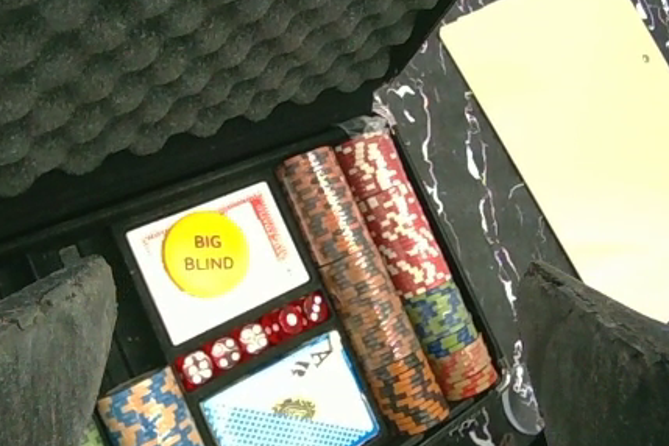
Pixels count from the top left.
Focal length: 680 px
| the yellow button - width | 47 mm. |
